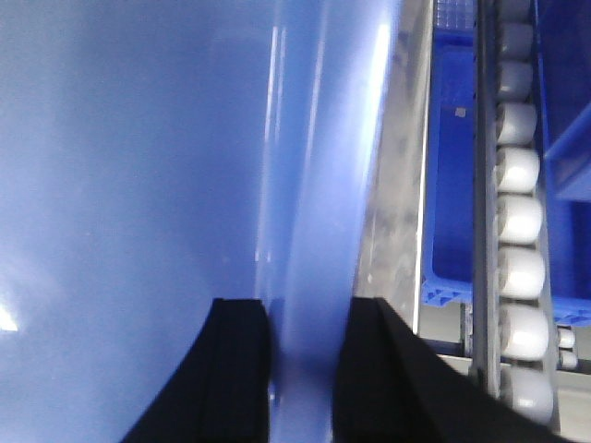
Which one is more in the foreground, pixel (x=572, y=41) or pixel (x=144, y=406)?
pixel (x=144, y=406)
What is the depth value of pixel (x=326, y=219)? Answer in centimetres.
9.6
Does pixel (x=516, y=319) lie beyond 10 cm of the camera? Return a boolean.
True
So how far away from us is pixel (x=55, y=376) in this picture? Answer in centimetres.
19.4
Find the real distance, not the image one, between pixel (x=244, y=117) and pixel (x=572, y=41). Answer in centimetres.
22.9
